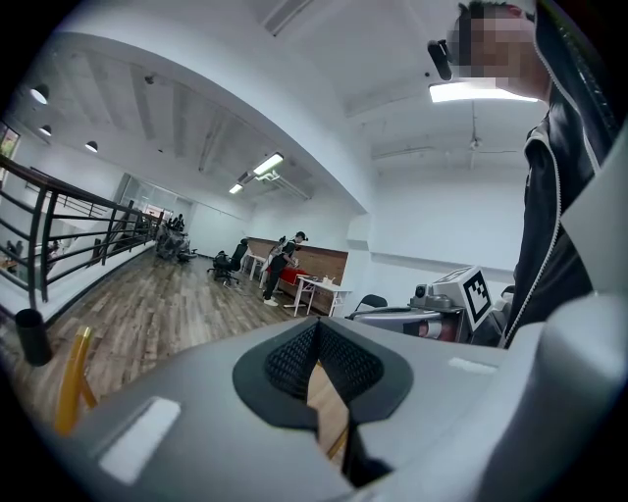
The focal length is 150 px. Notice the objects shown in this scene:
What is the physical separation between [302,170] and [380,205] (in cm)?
212.5

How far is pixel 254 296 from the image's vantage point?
9.726 feet

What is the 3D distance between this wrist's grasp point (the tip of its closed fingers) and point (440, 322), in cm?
14.4

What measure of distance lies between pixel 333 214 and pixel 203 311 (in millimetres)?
3076

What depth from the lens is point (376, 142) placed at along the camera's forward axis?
7.157 ft

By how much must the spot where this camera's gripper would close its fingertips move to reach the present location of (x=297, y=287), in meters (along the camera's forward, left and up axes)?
(3.532, 0.461, -0.998)

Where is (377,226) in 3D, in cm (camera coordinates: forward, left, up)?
(247.6, -107.8, 33.9)

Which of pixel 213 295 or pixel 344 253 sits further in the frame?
pixel 344 253

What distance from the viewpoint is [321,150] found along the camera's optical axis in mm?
1546

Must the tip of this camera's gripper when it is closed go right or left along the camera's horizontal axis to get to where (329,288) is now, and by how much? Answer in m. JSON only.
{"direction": "right", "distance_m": 0.196}

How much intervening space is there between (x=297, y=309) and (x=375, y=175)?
121.80 inches

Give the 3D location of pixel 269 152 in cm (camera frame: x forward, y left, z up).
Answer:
(322.3, 114.8, 232.7)

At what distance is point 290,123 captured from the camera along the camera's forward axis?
4.009ft

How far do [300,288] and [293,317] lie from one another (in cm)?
54.1

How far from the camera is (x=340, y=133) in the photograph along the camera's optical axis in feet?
5.761

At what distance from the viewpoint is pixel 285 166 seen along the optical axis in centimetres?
343.1

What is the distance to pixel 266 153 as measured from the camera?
3.269 m

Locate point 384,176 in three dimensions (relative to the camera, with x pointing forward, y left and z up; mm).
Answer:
(2589, -1332, 1354)

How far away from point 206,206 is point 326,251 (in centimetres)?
479.6

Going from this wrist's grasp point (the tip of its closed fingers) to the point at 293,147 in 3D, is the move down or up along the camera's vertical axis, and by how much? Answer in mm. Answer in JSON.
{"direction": "up", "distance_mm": 1096}

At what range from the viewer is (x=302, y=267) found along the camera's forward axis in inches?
145.22

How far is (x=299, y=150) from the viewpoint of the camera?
1414 millimetres

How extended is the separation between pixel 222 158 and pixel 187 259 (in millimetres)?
3228

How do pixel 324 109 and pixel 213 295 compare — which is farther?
pixel 213 295

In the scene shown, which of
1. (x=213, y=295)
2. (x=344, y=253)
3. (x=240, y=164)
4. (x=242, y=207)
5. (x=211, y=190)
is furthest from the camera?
(x=242, y=207)

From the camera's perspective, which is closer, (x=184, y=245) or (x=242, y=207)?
(x=184, y=245)

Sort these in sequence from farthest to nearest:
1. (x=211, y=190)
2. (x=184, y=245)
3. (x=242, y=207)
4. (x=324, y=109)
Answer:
(x=242, y=207) → (x=211, y=190) → (x=184, y=245) → (x=324, y=109)
